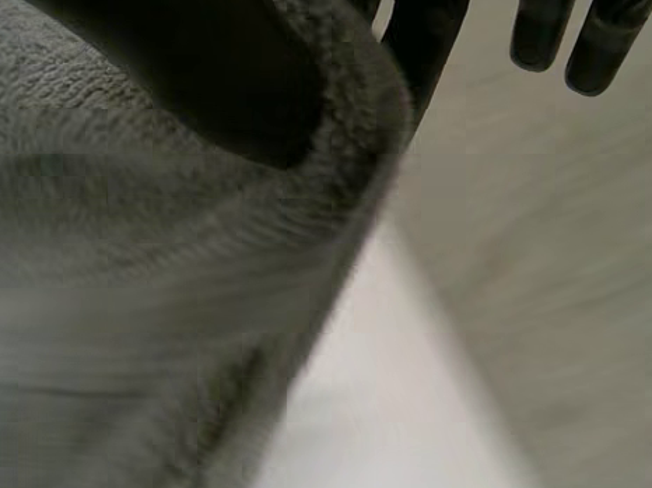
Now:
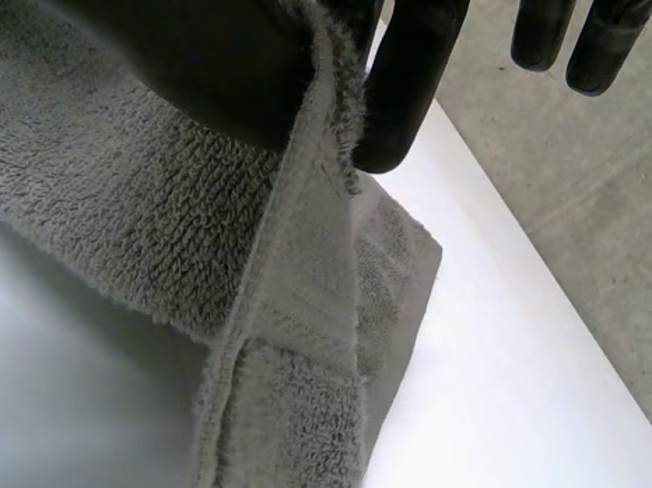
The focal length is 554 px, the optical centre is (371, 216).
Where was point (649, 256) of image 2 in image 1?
[523, 316]
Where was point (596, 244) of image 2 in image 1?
[475, 301]
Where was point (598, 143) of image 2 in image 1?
[480, 198]
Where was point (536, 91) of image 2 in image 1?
[426, 142]
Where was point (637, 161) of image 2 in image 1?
[515, 219]
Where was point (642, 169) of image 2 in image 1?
[520, 228]
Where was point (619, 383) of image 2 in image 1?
[488, 447]
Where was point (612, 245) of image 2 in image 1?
[489, 303]
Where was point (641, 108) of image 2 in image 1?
[521, 166]
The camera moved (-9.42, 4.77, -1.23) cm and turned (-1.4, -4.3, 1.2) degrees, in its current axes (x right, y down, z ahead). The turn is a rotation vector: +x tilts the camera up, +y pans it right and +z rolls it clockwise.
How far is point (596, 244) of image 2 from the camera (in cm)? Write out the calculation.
Match in image 1: (475, 301)
Lens distortion: small
With the camera's turn undone = (475, 301) rotated by (1.4, 4.3, -1.2) degrees = (520, 286)
Parallax in x = 520 - 596 = -76 px
Pixels from centre = 520 - 371 = 149 px
Depth = (focal length * move right - pixels from centre * move ahead) / parallax = (554 * (-9.42) - 149 * (-1.23)) / (-76) = (-5218.68 - (-183.27)) / (-76) = -5035.41 / (-76) = 66.3 cm
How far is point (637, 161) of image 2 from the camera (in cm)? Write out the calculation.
Match in image 1: (515, 219)
Lens distortion: small
With the camera's turn undone = (515, 219) rotated by (1.4, 4.3, -1.2) degrees = (560, 202)
Parallax in x = 560 - 637 = -77 px
Pixels from centre = 560 - 371 = 189 px
Depth = (focal length * move right - pixels from centre * move ahead) / parallax = (554 * (-9.42) - 189 * (-1.23)) / (-77) = (-5218.68 - (-232.47)) / (-77) = -4986.21 / (-77) = 64.8 cm
